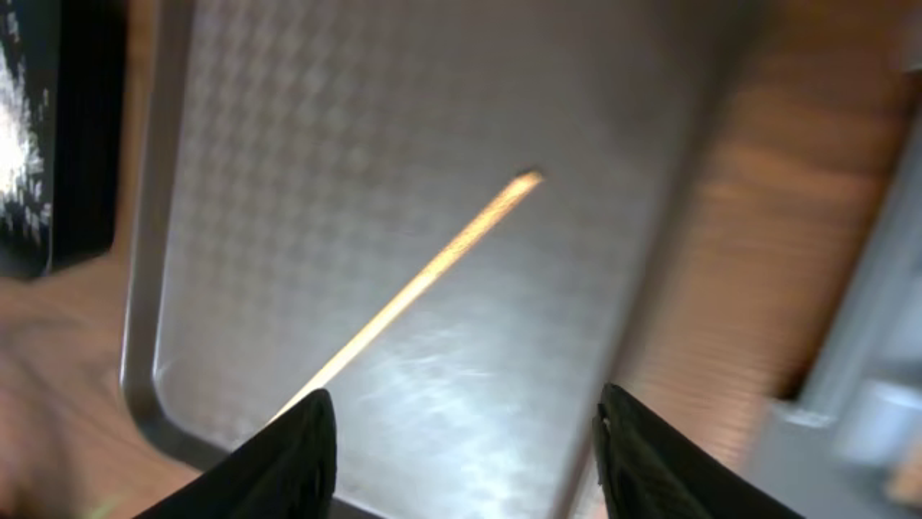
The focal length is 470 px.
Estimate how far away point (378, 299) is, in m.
0.266
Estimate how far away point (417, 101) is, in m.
0.244
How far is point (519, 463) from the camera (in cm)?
26.0
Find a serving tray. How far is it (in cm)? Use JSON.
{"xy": [431, 117], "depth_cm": 24.3}
